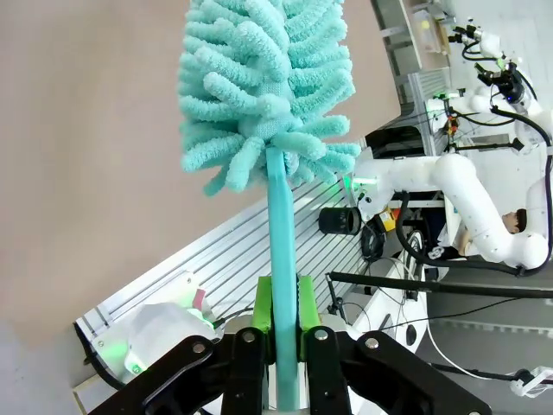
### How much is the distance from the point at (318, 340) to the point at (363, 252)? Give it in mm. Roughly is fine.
1073 mm

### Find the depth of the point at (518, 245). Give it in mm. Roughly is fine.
739 mm

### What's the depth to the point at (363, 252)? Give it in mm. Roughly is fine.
1131 mm

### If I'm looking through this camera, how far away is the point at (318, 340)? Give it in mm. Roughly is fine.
100 mm

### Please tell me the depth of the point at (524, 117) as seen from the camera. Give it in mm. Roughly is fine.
749 mm

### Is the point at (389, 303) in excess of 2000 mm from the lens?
no

